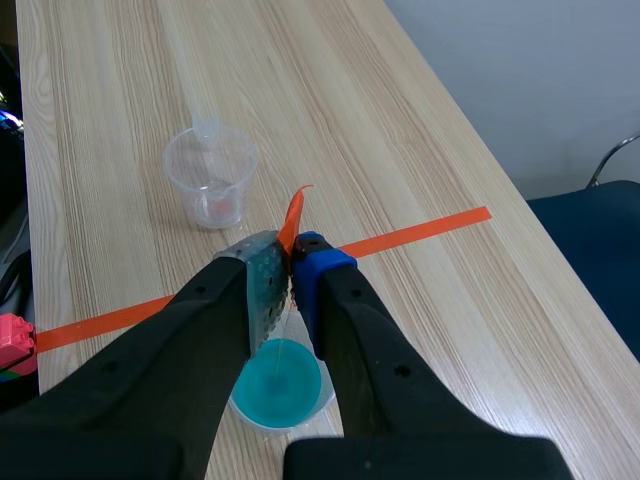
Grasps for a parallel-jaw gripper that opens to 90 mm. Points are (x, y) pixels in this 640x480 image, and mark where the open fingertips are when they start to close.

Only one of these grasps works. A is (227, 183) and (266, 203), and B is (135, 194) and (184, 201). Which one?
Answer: A

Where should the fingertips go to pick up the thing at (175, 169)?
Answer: [[191, 227], [211, 186]]

